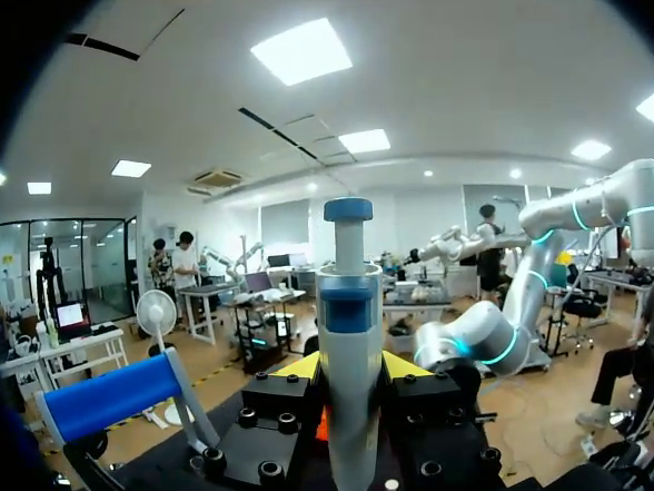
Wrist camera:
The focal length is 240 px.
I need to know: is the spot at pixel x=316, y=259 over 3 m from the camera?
Yes
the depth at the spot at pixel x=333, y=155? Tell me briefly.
About 3.51 m.
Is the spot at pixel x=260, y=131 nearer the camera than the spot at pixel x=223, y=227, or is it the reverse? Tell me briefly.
The nearer one is the spot at pixel x=260, y=131.
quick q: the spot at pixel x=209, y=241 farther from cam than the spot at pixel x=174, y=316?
Yes
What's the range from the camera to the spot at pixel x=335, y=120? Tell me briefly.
Roughly 2.47 m.
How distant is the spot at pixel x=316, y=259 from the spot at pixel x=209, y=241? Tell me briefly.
It comes to 2.66 m.
